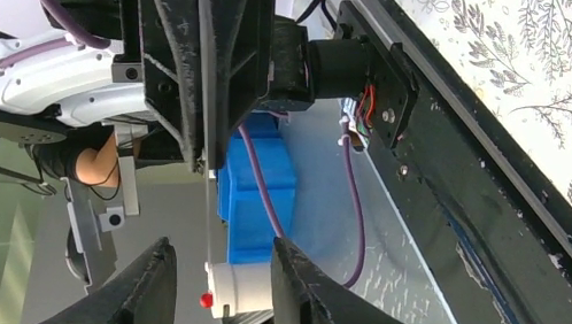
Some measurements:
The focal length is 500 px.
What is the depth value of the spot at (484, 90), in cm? 37.9 cm, roughly.
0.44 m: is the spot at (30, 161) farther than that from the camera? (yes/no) yes
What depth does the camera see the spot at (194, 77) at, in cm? Maybe 17.8 cm.
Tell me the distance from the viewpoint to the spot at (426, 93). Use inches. The spot at (426, 93) sits about 17.8 in away.
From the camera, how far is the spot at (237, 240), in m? Its depth is about 0.868 m.
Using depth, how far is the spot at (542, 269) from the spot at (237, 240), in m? About 0.597 m, straight-line.
